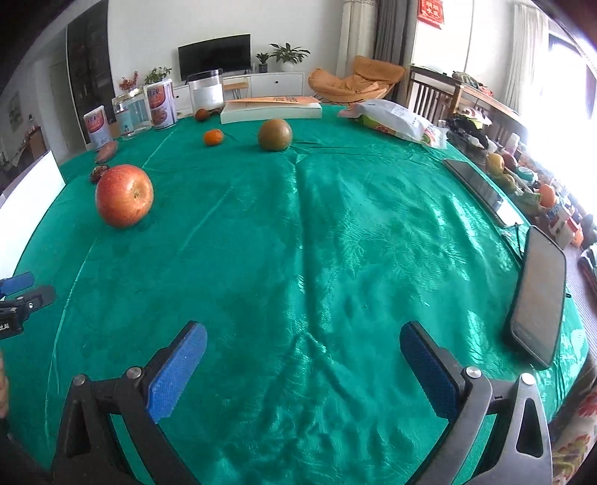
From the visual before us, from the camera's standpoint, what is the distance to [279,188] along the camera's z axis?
0.784ft

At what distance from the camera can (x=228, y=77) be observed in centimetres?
194.4

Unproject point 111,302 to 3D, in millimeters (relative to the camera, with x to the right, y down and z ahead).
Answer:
(-161, 39, 142)

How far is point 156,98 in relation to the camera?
13.67 inches

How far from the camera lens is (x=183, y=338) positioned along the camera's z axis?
8.8cm

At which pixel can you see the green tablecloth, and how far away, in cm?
(298, 242), 19.0 cm

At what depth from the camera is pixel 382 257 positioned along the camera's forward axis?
0.599ft

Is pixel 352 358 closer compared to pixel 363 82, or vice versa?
pixel 352 358

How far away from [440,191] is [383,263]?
17.1 centimetres

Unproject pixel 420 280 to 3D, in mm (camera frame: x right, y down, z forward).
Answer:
(96, 20, 168)

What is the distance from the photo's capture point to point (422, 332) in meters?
0.091

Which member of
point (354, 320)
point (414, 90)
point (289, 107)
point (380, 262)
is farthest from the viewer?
point (414, 90)

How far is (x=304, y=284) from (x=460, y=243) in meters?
0.169

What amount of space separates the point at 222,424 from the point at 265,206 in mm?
187

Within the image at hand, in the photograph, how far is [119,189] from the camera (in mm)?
159

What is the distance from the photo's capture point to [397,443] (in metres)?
0.093

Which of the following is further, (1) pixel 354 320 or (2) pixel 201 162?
(2) pixel 201 162

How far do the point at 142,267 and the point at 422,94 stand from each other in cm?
234.8
